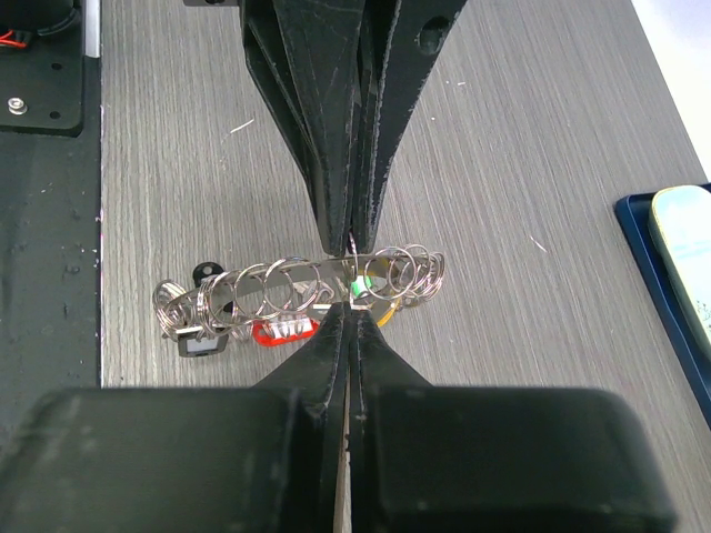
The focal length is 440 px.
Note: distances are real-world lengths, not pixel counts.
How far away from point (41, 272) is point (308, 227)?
6.94 inches

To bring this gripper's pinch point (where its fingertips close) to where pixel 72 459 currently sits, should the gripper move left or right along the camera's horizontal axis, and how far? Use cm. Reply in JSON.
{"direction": "left", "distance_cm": 1.8}

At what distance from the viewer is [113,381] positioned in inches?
10.28

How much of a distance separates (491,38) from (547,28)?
0.104 m

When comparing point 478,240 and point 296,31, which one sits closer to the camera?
point 296,31

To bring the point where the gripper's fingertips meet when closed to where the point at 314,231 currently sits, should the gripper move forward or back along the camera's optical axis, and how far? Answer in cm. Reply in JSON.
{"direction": "forward", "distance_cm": 19.0}

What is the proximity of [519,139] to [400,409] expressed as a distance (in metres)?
0.478

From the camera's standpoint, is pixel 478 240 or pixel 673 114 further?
pixel 673 114

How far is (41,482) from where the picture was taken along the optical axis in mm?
30

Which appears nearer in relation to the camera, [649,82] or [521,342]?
[521,342]

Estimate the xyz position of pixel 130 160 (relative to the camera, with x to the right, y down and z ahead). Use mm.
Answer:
(-161, -75, 306)

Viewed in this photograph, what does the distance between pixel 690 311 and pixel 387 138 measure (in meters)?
0.460

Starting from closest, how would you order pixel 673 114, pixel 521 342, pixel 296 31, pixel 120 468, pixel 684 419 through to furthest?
pixel 120 468 → pixel 296 31 → pixel 521 342 → pixel 684 419 → pixel 673 114

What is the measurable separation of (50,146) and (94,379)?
15.9 cm

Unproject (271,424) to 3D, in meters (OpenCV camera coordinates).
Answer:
(-0.007, 0.013, 0.034)

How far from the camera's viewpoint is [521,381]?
1.192 ft

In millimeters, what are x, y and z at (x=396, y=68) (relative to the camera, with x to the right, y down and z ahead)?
(10, -50, 109)

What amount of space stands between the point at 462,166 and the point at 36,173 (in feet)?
1.119

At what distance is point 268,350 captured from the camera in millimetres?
299

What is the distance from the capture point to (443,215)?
1.278ft

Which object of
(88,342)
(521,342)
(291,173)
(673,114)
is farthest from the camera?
(673,114)

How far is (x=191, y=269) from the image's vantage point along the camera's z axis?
0.298m

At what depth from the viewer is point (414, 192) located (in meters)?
0.386

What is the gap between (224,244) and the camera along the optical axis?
312 mm

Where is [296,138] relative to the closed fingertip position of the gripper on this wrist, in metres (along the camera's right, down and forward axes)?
(-0.019, -0.064, 0.006)

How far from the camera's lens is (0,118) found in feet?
0.917

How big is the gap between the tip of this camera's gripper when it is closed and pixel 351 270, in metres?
0.022
